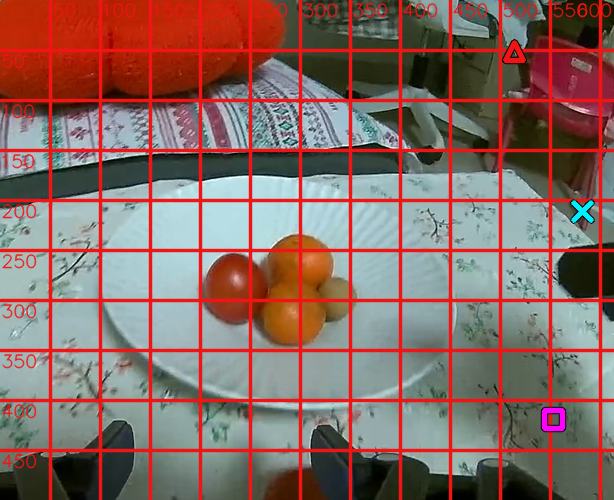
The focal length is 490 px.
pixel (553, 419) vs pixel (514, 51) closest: Pixel (553, 419).
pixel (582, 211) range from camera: 1389 mm.
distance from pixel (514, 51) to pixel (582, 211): 536 mm.
